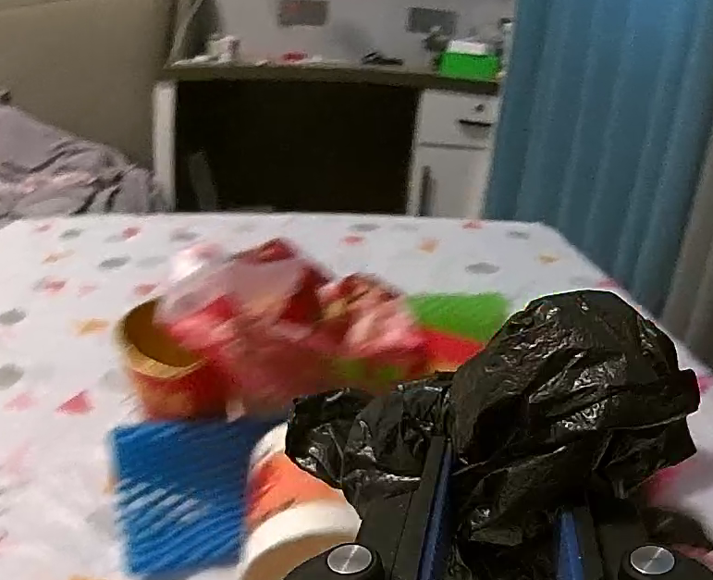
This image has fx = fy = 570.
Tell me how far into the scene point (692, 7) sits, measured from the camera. 0.563 meters
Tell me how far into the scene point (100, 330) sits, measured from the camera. 0.427 meters
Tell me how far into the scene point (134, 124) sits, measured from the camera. 1.546 meters
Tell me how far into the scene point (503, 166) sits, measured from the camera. 1.323 meters
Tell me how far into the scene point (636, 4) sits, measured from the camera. 0.712 meters
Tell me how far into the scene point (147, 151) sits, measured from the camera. 1.560 meters
